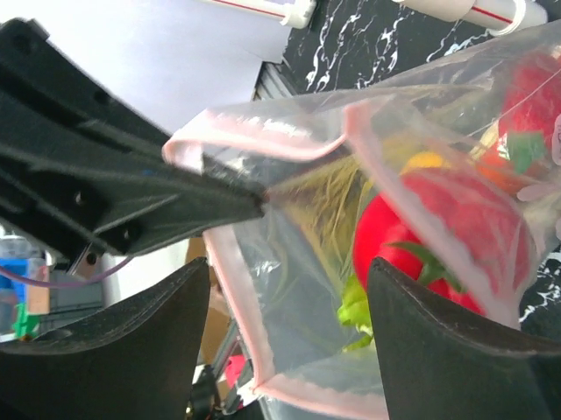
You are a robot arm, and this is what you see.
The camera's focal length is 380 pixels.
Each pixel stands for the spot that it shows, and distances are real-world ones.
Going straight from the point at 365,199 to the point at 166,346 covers 130 millimetres.
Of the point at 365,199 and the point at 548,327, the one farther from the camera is the point at 548,327.
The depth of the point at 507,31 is 313 millimetres.
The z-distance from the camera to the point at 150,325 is 87 millimetres.
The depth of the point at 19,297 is 2384 millimetres.
